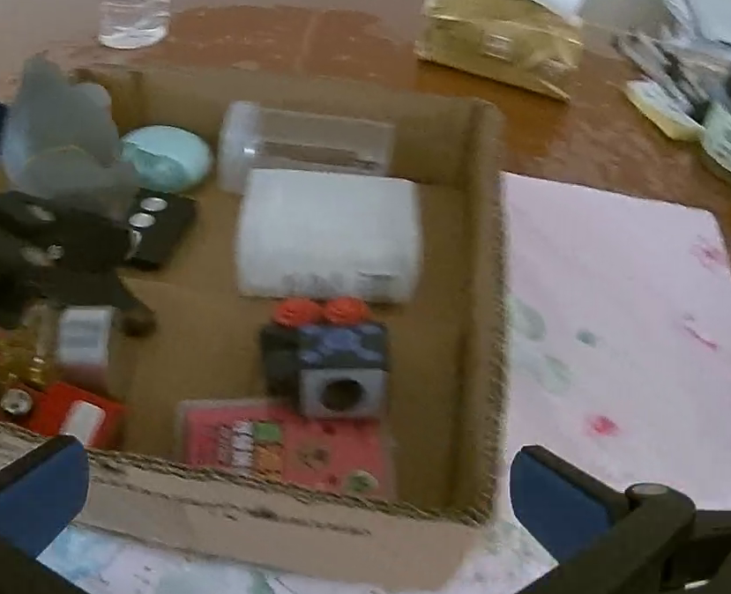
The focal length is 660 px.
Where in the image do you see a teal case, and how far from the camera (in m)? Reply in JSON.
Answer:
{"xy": [166, 158], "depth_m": 0.351}

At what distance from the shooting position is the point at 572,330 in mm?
343

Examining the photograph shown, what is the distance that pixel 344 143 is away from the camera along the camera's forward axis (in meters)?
0.34

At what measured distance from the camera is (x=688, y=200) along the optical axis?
0.44m

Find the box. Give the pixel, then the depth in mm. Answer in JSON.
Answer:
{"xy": [488, 308], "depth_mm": 261}

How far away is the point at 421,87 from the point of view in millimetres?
494

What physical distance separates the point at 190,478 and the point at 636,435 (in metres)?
0.22

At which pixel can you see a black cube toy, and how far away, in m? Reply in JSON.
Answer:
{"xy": [333, 365], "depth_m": 0.243}

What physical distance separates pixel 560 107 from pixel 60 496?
0.48 metres

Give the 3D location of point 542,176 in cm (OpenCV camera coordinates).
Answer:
(12.2, -8.1, 43.2)

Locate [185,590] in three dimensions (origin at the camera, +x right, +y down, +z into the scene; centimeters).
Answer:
(-6.9, 11.7, 23.4)

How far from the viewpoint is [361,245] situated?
0.29 meters

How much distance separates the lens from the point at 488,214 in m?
0.30

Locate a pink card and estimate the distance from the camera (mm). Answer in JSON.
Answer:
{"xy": [289, 440], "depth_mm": 256}

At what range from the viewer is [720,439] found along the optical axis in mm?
305

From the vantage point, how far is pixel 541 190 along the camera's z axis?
1.373 feet

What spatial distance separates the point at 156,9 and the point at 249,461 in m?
0.41

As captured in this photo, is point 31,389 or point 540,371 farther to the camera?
point 540,371

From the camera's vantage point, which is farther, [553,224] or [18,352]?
[553,224]

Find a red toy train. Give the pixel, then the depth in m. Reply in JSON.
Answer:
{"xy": [64, 409], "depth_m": 0.215}

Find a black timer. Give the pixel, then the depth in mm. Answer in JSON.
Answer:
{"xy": [157, 224], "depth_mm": 332}

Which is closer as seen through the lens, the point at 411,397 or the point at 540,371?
the point at 411,397

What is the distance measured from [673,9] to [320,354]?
1.11m
